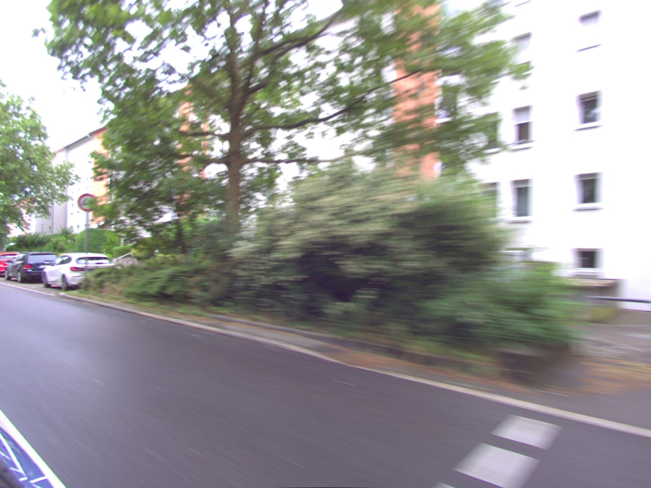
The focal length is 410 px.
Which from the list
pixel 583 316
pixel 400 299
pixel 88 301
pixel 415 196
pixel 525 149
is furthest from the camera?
pixel 525 149

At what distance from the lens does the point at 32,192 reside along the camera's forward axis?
1646 inches

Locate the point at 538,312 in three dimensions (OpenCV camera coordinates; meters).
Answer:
(2.75, 0.87, 5.23)

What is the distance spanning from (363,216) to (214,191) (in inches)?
245

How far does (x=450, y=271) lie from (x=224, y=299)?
4.87 meters

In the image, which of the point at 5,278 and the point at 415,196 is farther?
the point at 5,278

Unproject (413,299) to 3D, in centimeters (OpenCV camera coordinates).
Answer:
(120, 73, 549)

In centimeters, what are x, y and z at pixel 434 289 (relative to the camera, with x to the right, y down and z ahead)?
(159, 65, 592)

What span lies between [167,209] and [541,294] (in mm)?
10524

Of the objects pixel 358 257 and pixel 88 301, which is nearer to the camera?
pixel 358 257

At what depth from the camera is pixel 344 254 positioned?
596cm

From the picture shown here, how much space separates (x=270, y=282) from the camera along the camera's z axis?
7162mm

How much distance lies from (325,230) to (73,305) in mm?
8892

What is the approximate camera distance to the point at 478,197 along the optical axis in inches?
205

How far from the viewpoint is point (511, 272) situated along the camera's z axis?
17.7 ft

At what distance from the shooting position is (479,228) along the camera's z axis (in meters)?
5.12

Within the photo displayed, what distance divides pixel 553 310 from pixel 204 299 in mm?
6339

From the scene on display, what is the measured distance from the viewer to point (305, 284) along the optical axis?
280 inches

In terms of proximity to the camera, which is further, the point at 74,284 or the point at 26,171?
the point at 26,171

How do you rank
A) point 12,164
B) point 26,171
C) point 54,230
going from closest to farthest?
point 26,171
point 12,164
point 54,230

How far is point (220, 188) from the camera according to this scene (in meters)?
10.5

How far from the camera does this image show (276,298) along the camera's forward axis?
7.43 m

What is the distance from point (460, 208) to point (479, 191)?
0.64 m
